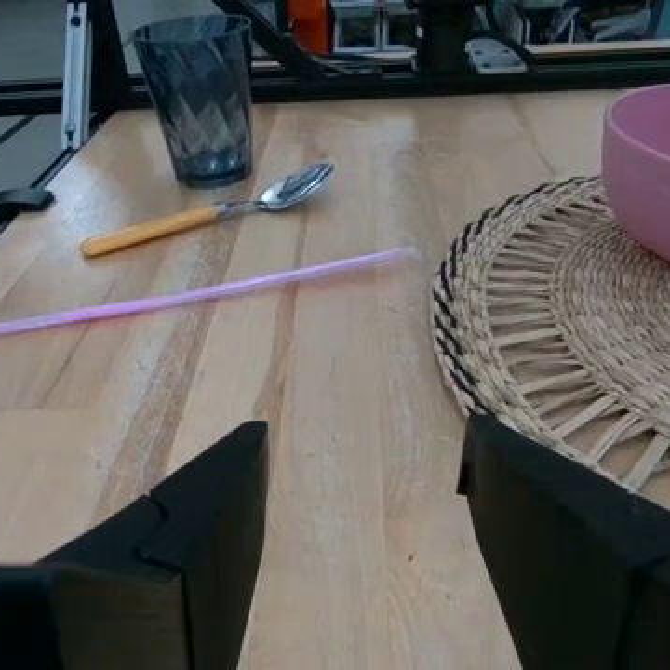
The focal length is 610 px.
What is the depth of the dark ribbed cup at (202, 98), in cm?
46.9
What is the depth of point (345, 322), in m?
0.337
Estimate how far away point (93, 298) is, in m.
0.373
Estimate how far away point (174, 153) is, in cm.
48.7
